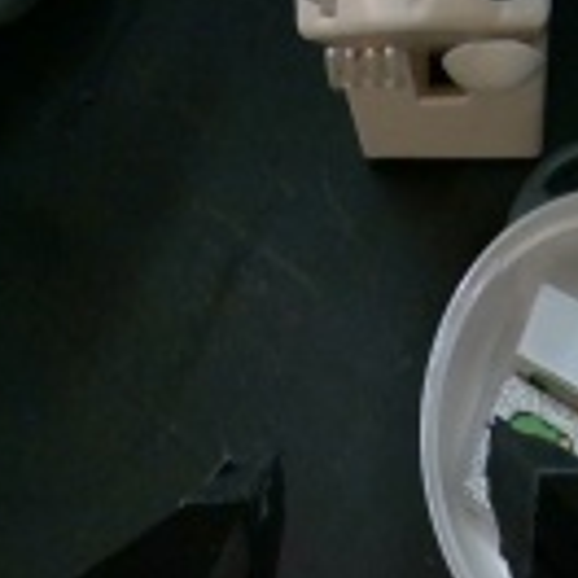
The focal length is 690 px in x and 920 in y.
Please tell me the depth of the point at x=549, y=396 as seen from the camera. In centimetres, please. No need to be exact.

29 centimetres

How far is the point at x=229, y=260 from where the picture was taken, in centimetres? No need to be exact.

38 centimetres

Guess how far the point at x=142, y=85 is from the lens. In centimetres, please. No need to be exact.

42 centimetres

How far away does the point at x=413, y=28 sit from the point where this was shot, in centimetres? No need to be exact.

26 centimetres

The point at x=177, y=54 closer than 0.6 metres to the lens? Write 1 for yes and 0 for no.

1

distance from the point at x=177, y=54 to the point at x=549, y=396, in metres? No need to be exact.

0.26 metres

